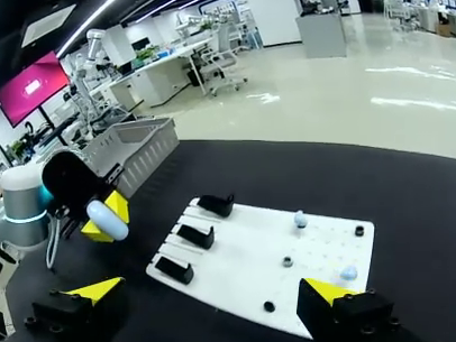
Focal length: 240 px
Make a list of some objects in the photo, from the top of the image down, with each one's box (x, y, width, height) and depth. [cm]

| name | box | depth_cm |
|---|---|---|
| white desk | [295, 13, 52, 45] | 282.3 |
| office chair | [200, 22, 47, 74] | 290.6 |
| white desk | [131, 38, 79, 69] | 360.1 |
| white desk | [90, 74, 46, 37] | 383.4 |
| gray plastic crate | [83, 118, 96, 80] | 50.2 |
| black plastic clip | [198, 194, 37, 24] | 35.0 |
| white pegboard | [146, 198, 228, 141] | 29.1 |
| light blue knob | [86, 201, 43, 40] | 22.6 |
| light blue knob | [294, 211, 14, 18] | 27.6 |
| black plastic clip | [177, 224, 38, 26] | 33.9 |
| black plastic clip | [155, 257, 39, 28] | 30.9 |
| light blue knob | [340, 266, 17, 14] | 20.3 |

